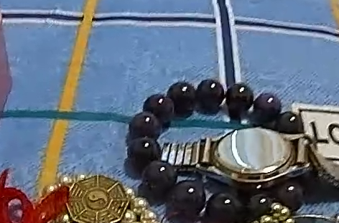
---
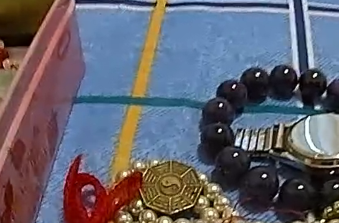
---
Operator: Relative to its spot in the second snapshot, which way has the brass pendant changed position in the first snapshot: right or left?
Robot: Left.
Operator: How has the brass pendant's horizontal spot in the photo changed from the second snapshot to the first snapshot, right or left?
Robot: Left.
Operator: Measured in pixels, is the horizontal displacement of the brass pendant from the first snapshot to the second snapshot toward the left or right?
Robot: Right.
